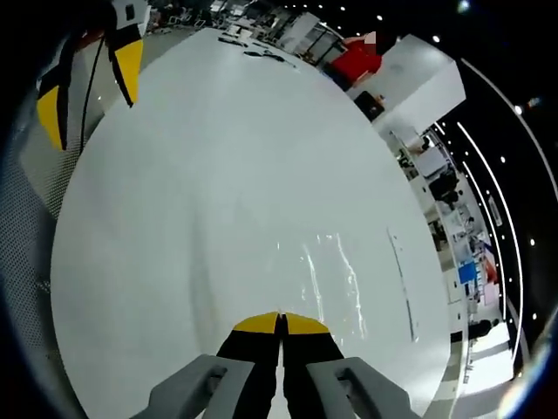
pixel (210, 321) z-depth ... 13.5 cm.
pixel (321, 133) distance from lens ... 41.0 cm.
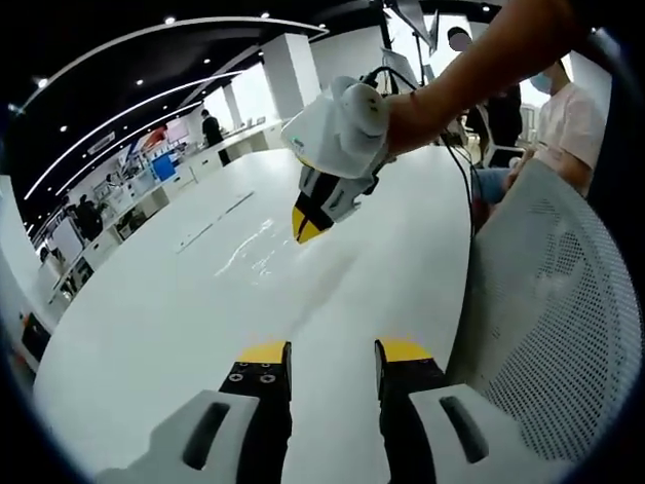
pixel (270, 368) z-depth ... 8.2 cm.
pixel (231, 97) distance from lens ... 500.4 cm.
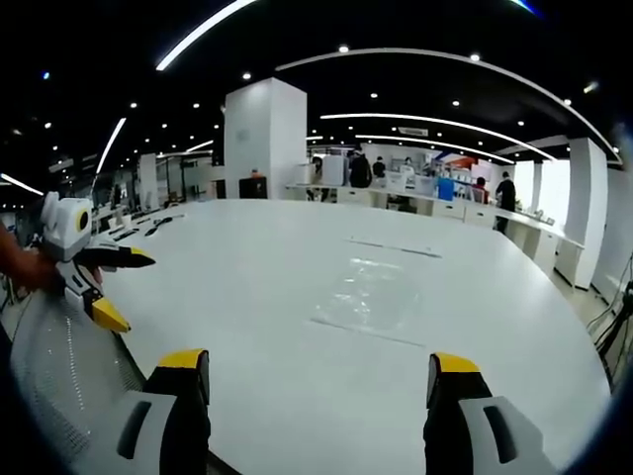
pixel (454, 209) z-depth ... 198.4 cm.
pixel (207, 142) distance from lens ... 464.5 cm.
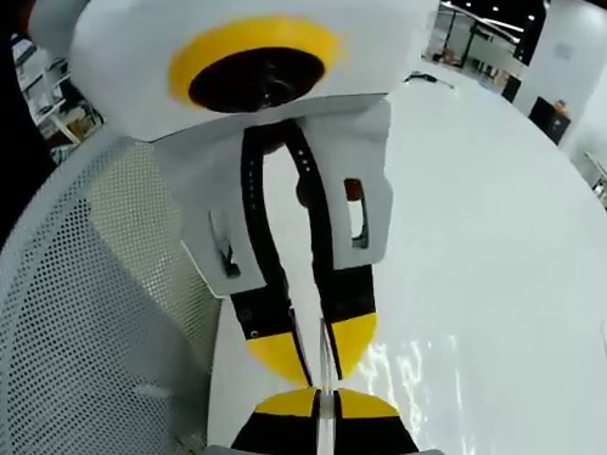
pixel (482, 73) z-depth ... 378.3 cm.
pixel (358, 378) distance from lens ... 16.9 cm.
